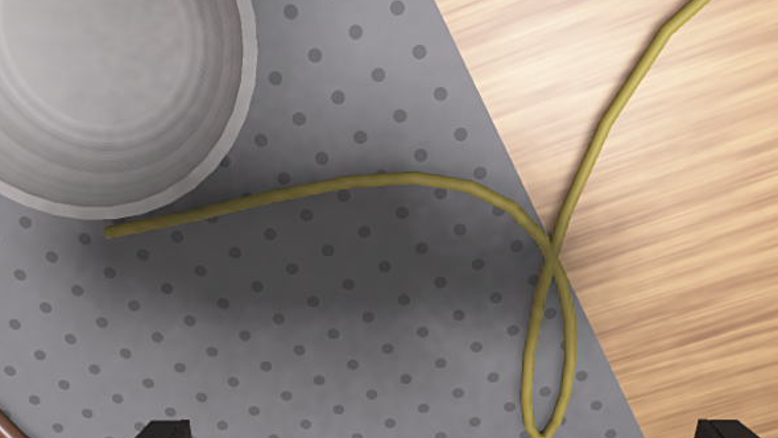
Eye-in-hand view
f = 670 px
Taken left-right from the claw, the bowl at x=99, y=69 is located 0.076 m to the left.
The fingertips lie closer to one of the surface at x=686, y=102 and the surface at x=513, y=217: the surface at x=513, y=217.
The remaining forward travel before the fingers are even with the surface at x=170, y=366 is 0.072 m.
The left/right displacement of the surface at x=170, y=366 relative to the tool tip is 0.069 m to the left.
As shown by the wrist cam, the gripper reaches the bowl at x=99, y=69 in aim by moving up.
